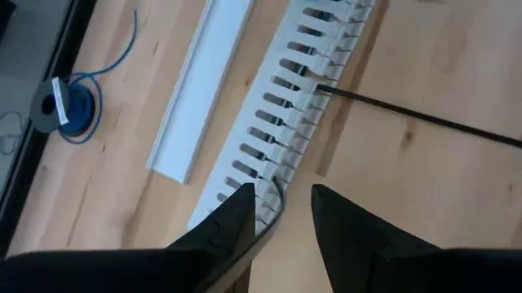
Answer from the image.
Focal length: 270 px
Question: Please check if the fingers are aligned to the upright dark strip at (281,201) within 2 inches. Yes or no?
Answer: no

Question: Could you estimate how far the upright dark strip at (281,201) is from the camera? Roughly is fine.
Answer: The distance from the camera to the upright dark strip at (281,201) is 9 inches.

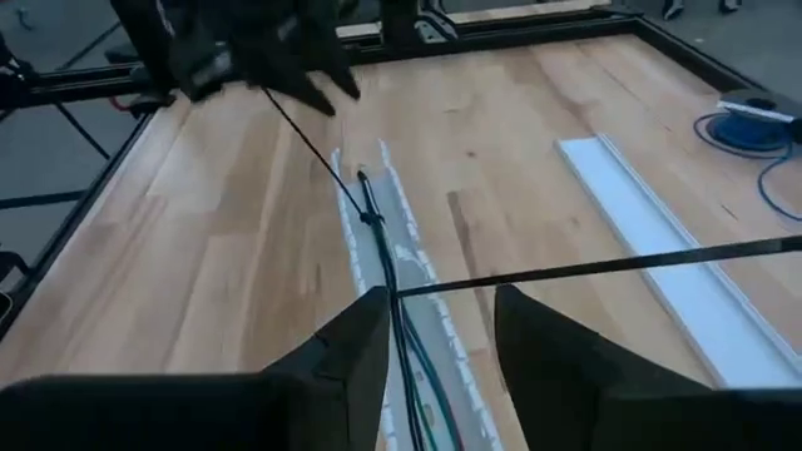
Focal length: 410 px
Question: Could you estimate how far the duct at (431,332) is from the camera? Roughly is fine.
Answer: The distance from the camera to the duct at (431,332) is 11 inches.

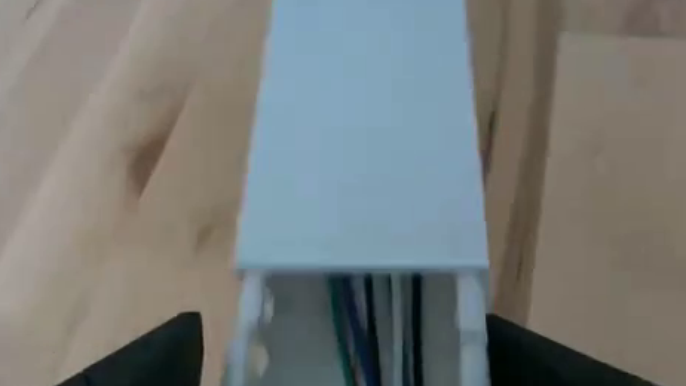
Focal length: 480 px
Question: Could you estimate how far the white slotted duct at (358,207) is from the camera? Roughly is fine.
Answer: The distance from the camera to the white slotted duct at (358,207) is 4 inches.

